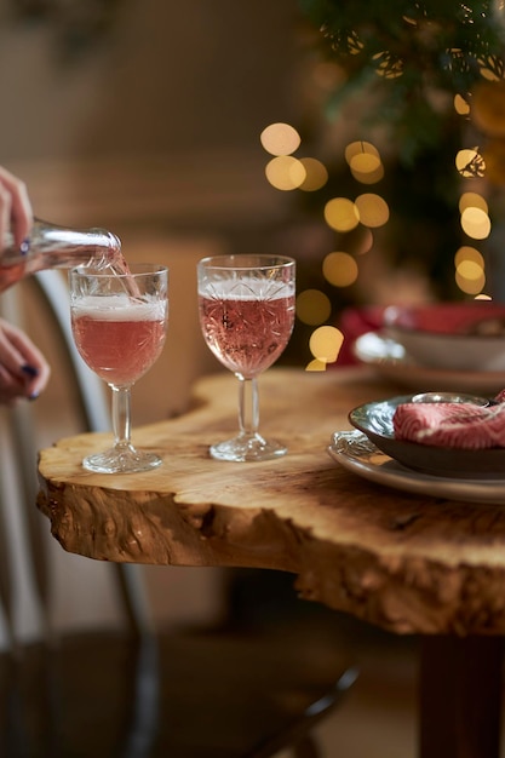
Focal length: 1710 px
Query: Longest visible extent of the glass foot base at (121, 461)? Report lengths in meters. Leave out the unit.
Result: 0.06
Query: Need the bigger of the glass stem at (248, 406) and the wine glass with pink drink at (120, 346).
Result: wine glass with pink drink
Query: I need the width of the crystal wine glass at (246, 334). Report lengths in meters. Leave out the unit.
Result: 0.07
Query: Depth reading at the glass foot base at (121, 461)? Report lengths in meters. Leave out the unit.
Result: 1.32
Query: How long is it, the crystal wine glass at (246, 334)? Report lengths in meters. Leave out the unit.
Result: 0.16
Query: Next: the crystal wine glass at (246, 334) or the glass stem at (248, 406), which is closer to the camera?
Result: crystal wine glass
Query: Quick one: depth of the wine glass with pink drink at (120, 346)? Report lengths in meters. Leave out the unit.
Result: 1.29
